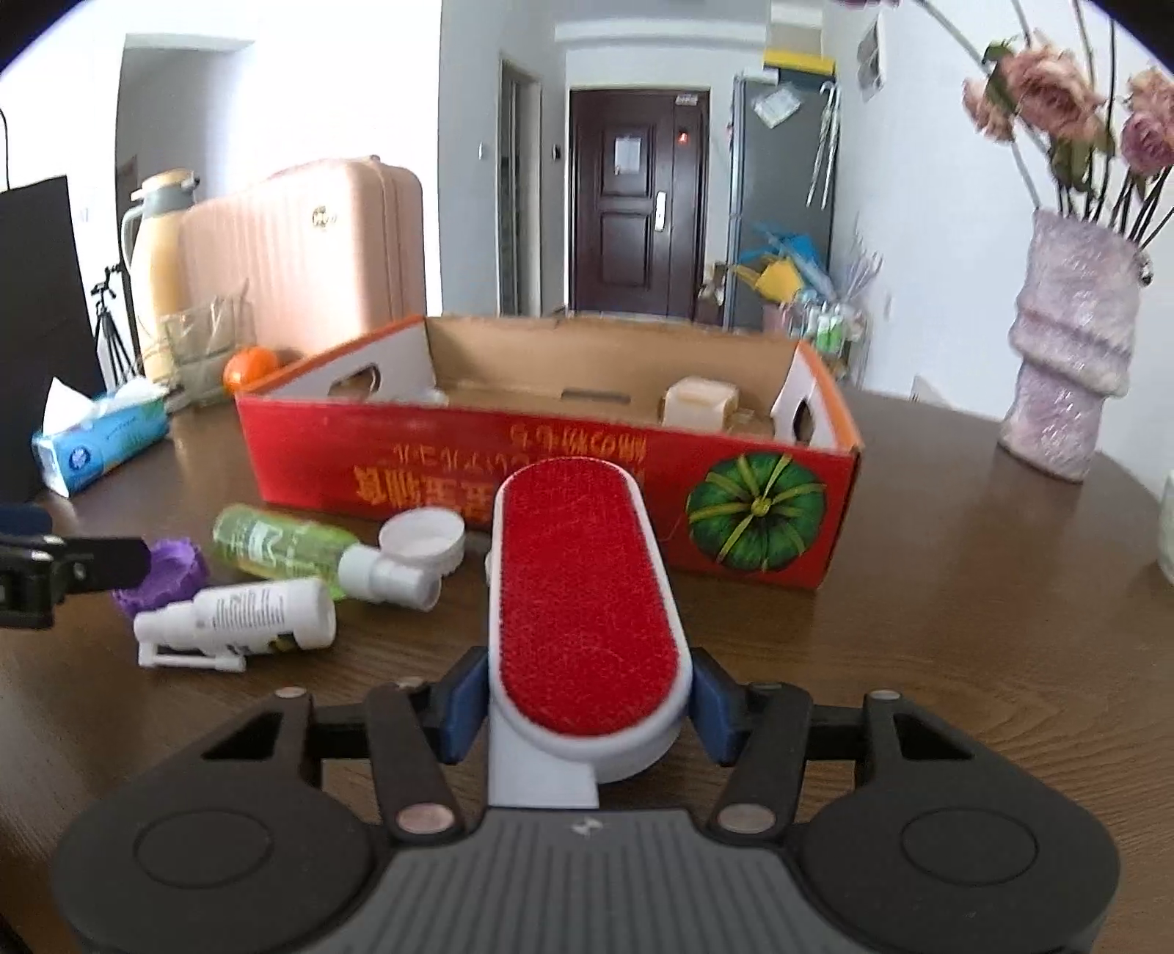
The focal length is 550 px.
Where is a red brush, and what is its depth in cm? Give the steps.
Position in the image: (588, 657)
Edge pixels: (490, 631), (681, 631)
Span in the image = 681 - 490 = 191 px
True span ~ 4.7 cm
Depth = focal length * true span / span in the image = 550 * 4.7 / 191 = 13.5 cm
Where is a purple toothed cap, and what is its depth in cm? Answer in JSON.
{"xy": [189, 577], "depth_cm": 20.8}
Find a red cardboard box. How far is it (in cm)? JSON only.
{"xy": [752, 501], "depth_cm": 22.0}
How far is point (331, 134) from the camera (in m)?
2.171
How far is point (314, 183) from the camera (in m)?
0.408
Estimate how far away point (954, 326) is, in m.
1.017
